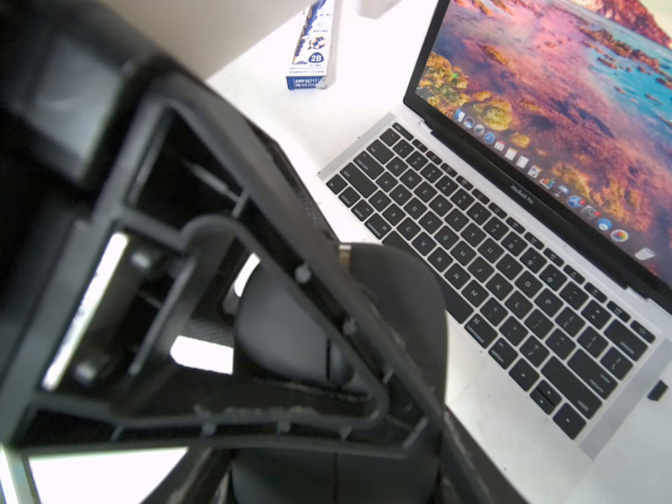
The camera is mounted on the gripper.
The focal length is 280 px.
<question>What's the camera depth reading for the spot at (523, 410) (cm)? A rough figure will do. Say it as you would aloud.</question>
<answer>Twenty-two centimetres</answer>
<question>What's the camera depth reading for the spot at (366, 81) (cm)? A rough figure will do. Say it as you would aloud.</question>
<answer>Thirty-four centimetres</answer>
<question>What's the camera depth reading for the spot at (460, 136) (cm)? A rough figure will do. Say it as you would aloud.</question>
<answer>Twenty-eight centimetres</answer>
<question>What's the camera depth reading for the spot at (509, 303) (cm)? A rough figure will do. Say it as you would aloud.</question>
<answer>Twenty-four centimetres</answer>
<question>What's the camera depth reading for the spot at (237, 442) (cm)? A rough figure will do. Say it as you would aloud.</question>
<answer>Seven centimetres</answer>
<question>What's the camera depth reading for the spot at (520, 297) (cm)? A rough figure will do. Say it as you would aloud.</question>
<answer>Twenty-four centimetres</answer>
